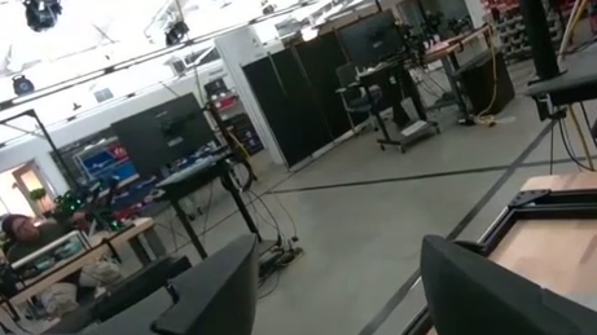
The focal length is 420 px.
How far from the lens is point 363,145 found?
5.601 m

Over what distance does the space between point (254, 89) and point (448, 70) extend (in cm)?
242.3

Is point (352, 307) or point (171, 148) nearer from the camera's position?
point (352, 307)

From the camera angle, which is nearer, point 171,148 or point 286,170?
point 171,148

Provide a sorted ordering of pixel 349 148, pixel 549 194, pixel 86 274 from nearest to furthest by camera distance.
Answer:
pixel 549 194, pixel 86 274, pixel 349 148

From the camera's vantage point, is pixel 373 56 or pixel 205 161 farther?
pixel 373 56

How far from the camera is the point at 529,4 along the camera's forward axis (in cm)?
99.7

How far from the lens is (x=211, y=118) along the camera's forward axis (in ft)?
11.234

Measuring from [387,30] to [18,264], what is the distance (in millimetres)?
3873

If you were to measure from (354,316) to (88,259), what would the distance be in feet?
5.615

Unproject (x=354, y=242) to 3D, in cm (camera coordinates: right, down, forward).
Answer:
(41.8, 56.6, 314.3)

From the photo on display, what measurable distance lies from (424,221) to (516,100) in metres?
2.437

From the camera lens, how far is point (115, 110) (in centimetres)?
503.6

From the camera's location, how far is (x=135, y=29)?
503.3 cm

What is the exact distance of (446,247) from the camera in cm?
9.4

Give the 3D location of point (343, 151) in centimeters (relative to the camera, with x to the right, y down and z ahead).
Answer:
(61.1, -20.7, 568.0)

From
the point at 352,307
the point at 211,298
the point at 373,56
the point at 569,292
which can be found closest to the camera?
the point at 211,298

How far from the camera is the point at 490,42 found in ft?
14.596

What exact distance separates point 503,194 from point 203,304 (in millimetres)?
3047

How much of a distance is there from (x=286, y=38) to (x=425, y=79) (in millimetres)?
1849

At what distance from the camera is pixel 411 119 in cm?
499.5

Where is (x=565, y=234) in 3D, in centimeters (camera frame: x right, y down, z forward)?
(44.2, 11.2, 68.2)

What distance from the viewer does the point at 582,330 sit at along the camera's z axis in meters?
0.059
